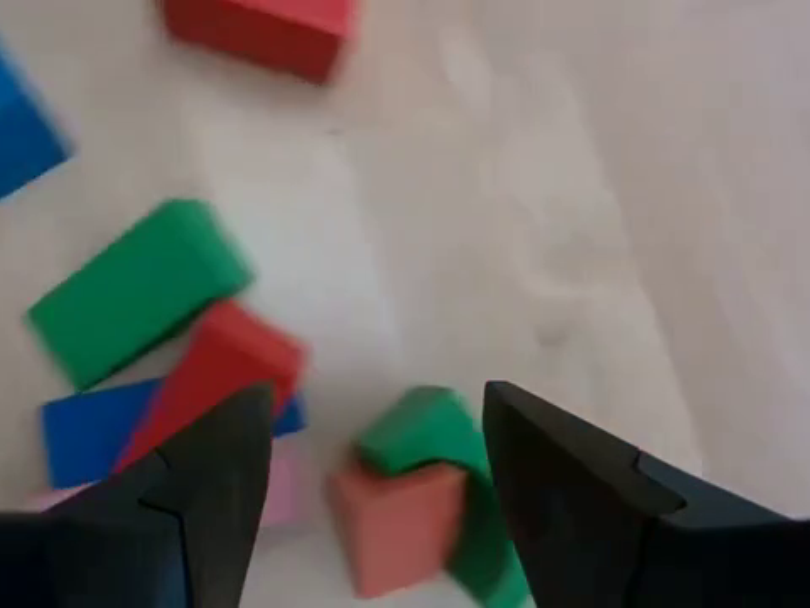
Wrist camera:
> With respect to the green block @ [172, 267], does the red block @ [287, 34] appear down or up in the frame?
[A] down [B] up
B
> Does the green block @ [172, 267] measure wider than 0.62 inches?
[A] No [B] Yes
B
